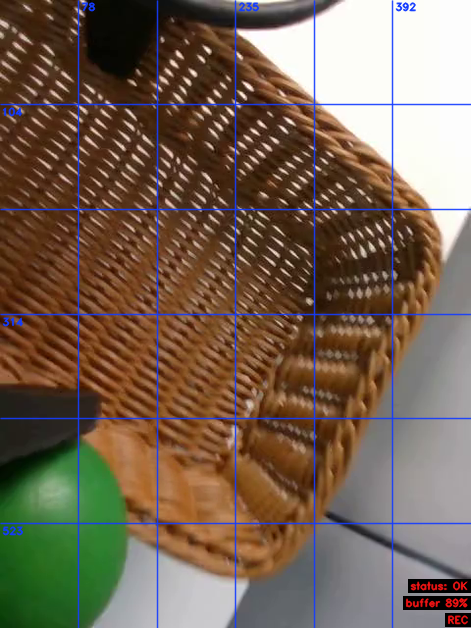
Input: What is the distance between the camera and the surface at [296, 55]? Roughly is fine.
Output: Maybe 399 mm.
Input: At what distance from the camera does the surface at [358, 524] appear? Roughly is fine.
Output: Close to 441 mm.
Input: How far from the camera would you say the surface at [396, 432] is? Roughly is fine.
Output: 468 mm.
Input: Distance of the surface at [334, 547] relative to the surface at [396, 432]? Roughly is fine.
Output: Close to 99 mm.
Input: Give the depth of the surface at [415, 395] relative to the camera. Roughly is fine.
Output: Maybe 476 mm.
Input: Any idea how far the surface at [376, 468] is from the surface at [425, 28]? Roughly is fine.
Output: Somewhere around 331 mm.
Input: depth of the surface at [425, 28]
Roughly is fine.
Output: It's roughly 446 mm from the lens.
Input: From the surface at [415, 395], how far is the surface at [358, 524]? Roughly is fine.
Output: Estimated: 110 mm.
